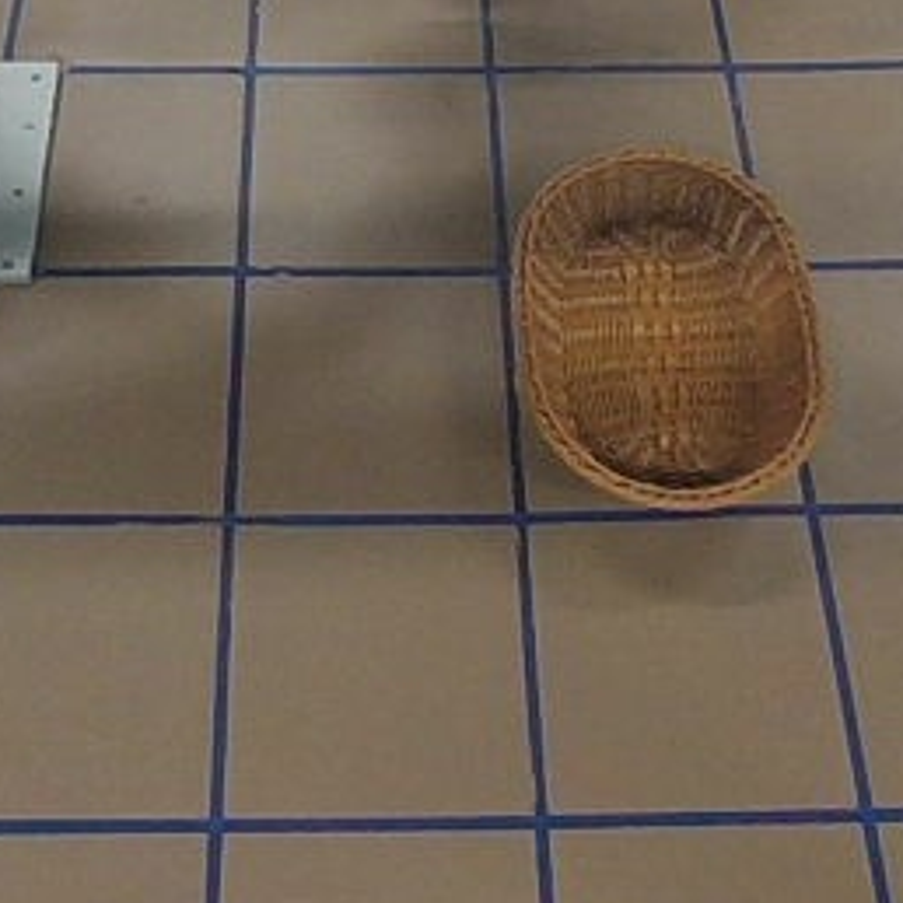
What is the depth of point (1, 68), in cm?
128.1
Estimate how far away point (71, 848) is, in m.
0.936
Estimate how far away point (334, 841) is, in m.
0.938
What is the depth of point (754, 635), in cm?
100.9
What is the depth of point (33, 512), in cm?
106.4
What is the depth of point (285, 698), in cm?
99.0
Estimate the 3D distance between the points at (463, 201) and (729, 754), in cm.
53.8
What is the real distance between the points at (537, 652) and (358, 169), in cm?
48.7
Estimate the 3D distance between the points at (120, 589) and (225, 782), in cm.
17.4
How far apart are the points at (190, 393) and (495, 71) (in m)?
0.459
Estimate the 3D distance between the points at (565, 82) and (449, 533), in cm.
49.4
